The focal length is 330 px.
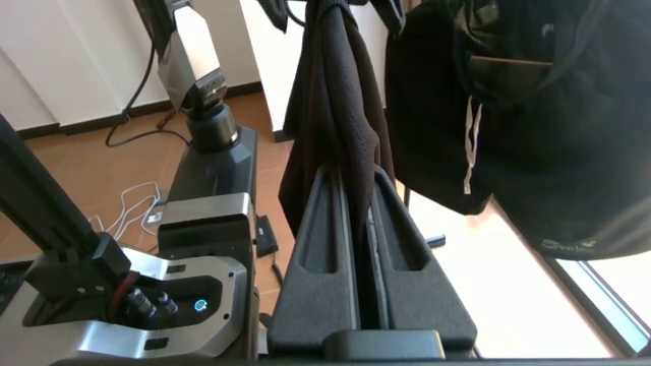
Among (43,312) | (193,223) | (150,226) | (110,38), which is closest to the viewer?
(43,312)

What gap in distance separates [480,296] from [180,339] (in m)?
1.153

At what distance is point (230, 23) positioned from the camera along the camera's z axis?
7.863ft

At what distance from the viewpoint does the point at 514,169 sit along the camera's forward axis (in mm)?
560

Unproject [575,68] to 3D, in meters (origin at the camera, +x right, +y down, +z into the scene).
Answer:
(0.339, -0.155, 0.431)

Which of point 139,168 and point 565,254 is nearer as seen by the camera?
point 565,254

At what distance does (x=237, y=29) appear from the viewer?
7.988 ft

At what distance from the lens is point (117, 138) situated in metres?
2.594

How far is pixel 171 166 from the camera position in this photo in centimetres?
215.4

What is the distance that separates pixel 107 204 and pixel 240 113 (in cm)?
109.5

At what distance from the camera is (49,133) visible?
9.281ft

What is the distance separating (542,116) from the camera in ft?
1.581

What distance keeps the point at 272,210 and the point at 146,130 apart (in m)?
1.555

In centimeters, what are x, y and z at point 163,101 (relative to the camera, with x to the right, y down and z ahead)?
(-133.2, -70.0, 273.7)

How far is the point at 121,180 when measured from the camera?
2141 mm

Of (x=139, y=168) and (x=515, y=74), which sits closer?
(x=515, y=74)

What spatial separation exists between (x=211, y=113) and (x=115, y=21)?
2.428 m

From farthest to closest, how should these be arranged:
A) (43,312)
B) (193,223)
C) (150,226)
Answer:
(150,226), (193,223), (43,312)

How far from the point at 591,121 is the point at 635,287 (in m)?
0.996

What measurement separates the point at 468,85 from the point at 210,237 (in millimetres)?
471

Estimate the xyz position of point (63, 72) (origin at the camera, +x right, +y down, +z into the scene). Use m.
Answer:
(-2.003, -0.869, 2.513)

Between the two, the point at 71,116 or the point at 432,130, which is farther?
the point at 71,116

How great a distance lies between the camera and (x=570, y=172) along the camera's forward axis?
1.672 feet
